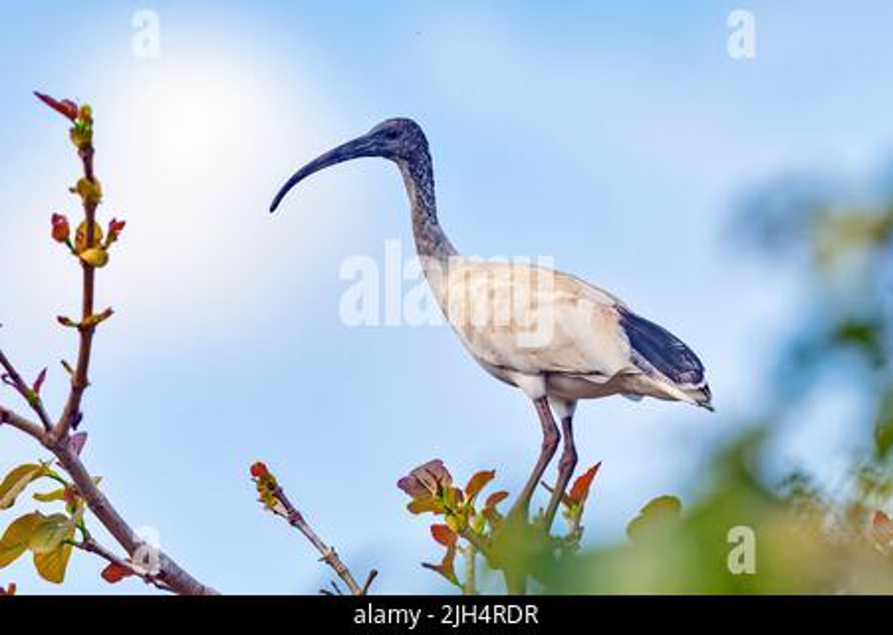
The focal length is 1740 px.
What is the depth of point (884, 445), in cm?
98.0
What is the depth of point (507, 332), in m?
2.252
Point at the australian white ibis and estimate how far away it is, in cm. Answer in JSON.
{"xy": [528, 318], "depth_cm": 226.0}
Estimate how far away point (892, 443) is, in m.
0.980
